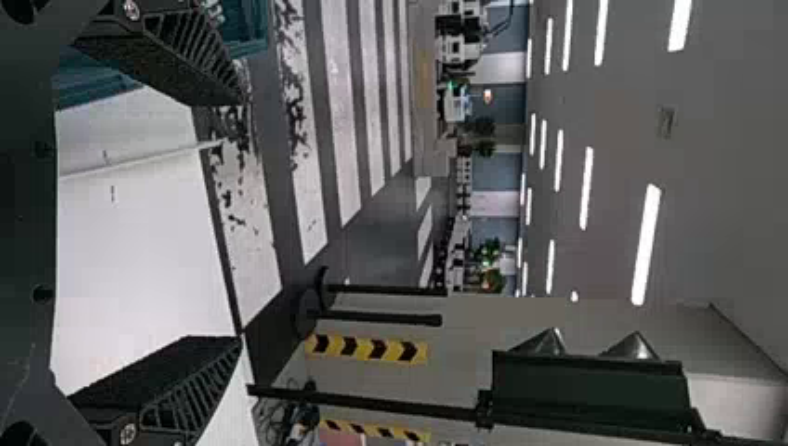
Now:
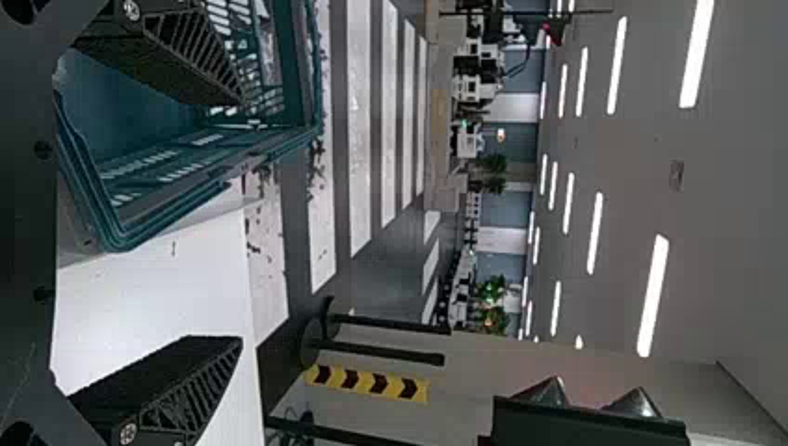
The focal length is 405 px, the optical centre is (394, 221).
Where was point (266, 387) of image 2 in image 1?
[266, 360]
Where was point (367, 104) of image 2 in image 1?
[347, 68]
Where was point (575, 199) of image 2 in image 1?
[565, 156]
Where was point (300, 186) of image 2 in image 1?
[282, 155]
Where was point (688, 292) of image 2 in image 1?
[680, 239]
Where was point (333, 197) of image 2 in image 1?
[319, 166]
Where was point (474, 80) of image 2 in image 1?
[458, 40]
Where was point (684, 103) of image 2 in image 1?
[673, 45]
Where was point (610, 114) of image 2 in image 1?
[598, 65]
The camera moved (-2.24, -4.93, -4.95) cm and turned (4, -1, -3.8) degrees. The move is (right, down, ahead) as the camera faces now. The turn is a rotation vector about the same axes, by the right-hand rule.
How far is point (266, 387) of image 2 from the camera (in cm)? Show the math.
Match in image 1: (266, 360)
Lens distortion: small
Corrected for the turn = (266, 360) rotated by (-4, 1, 3.8) degrees = (260, 383)
Parallax in x = 260 - 266 = -6 px, too small to triangulate
Depth by eye ~ 214.9 cm
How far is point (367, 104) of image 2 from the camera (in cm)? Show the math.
Match in image 1: (347, 68)
Lens distortion: small
Corrected for the turn = (347, 68) rotated by (-4, 1, 3.8) degrees = (364, 97)
Parallax in y = 97 - 104 = -7 px, too small to triangulate
Depth by eye ~ 345.0 cm
